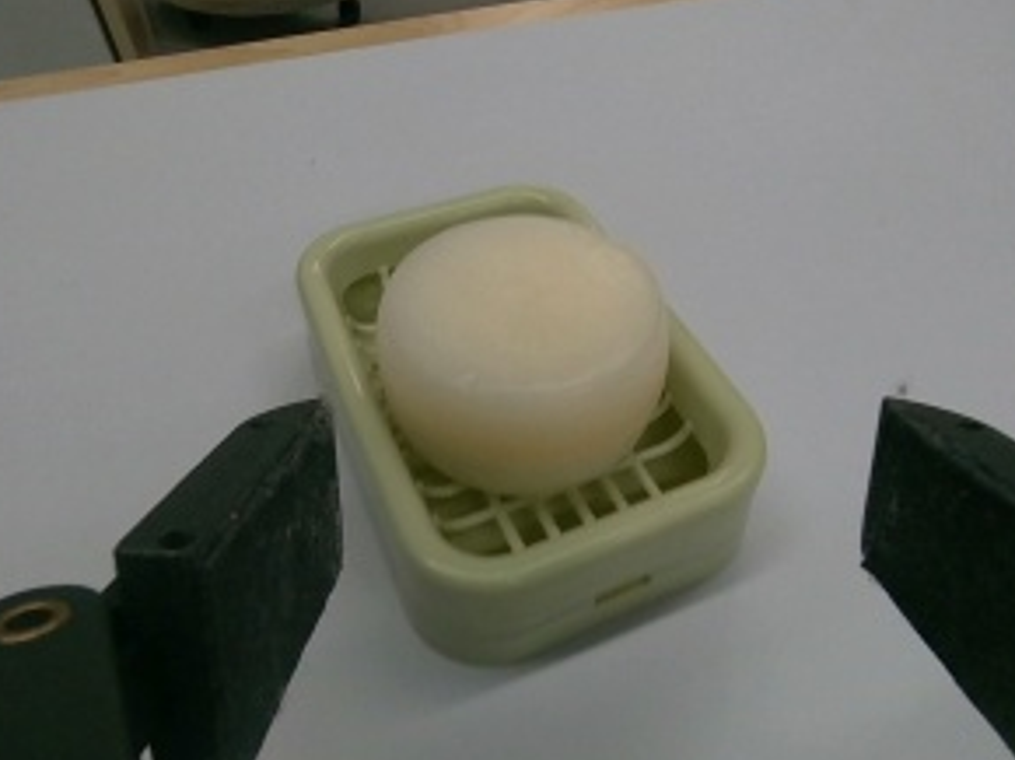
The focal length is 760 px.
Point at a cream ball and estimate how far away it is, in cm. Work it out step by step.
Location: (523, 327)
Opposite edges: (379, 353), (666, 353)
Apparent span = 666 - 379 = 287 px
Actual span ≈ 6.3 cm
Depth = focal length * actual span / apparent span = 760 * 6.3 / 287 = 16.7 cm
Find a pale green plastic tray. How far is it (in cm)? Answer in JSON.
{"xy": [519, 569], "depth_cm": 14.4}
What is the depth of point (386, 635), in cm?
16.7
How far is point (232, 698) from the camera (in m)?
0.069
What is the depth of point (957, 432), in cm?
8.6
